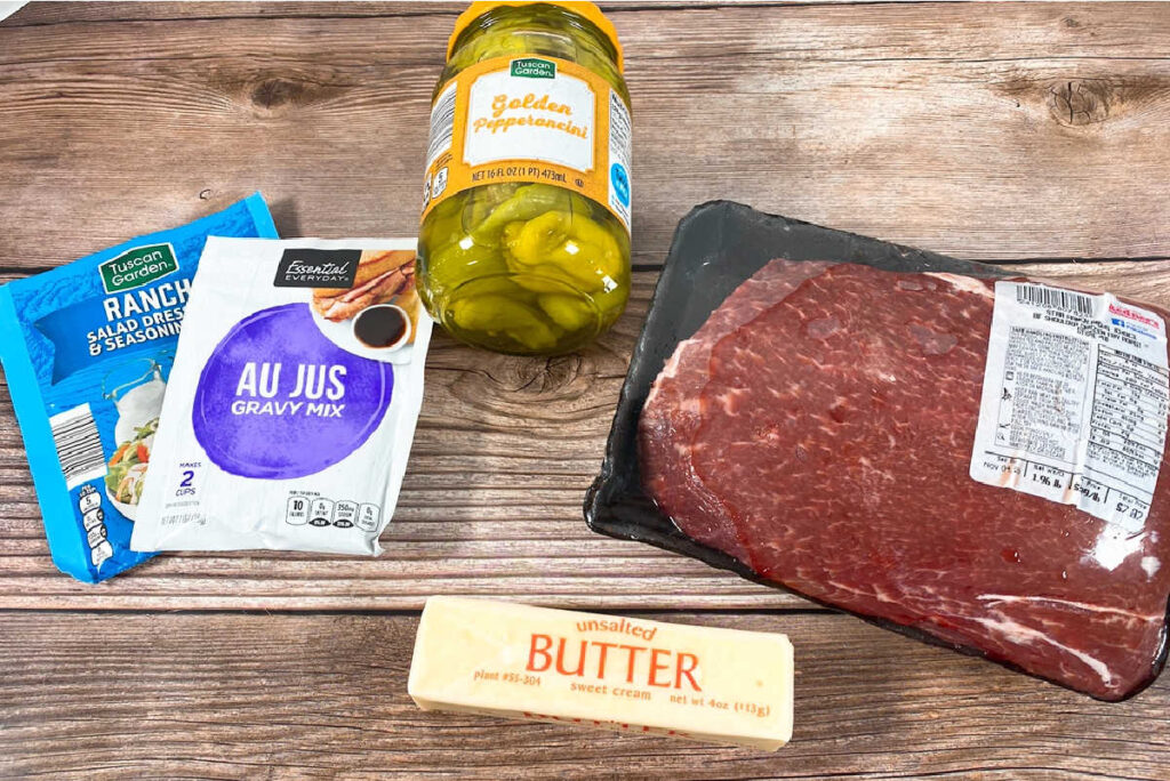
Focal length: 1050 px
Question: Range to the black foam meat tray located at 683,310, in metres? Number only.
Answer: 0.383

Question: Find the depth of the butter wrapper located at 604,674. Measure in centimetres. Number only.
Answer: 33.7

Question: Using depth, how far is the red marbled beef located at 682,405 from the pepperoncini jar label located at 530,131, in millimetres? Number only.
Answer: 108

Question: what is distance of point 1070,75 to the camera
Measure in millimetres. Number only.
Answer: 467

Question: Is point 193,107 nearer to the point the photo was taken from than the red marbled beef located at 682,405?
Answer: no

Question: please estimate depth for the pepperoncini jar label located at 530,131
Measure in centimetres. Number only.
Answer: 35.8

